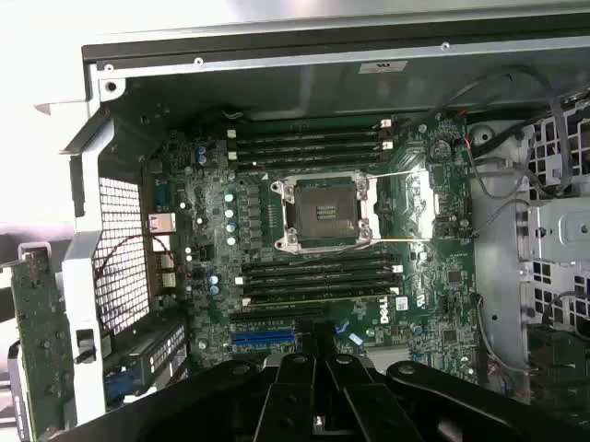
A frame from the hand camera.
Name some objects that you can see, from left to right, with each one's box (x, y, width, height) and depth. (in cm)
- green circuit board: [11, 249, 63, 191], 31.1 cm
- green circuit board: [150, 115, 328, 266], 35.0 cm

